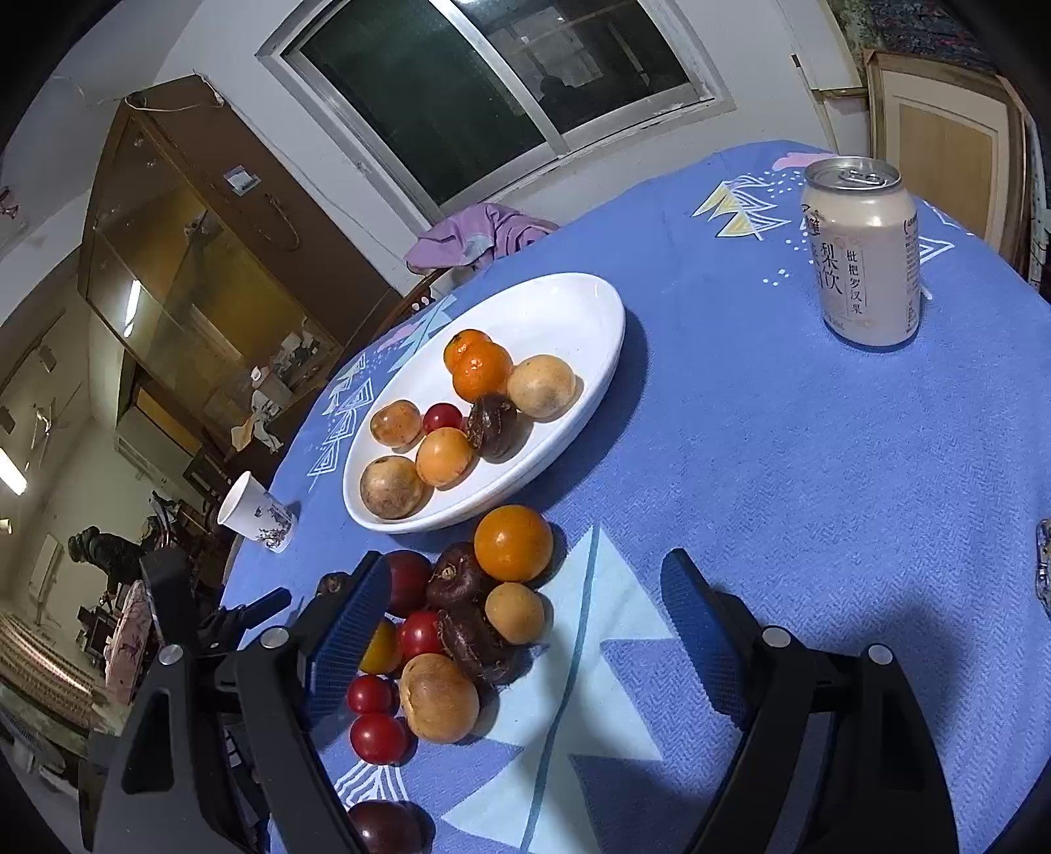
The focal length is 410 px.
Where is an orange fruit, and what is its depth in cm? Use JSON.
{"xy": [483, 368], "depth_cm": 27.7}
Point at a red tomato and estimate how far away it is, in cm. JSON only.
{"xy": [378, 736], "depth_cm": 15.5}
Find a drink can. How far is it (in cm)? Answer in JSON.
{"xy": [848, 250], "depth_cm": 12.2}
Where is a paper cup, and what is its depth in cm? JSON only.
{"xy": [249, 511], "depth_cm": 36.2}
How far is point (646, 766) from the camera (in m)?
0.112
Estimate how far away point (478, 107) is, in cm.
100.8
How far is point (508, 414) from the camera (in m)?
0.244
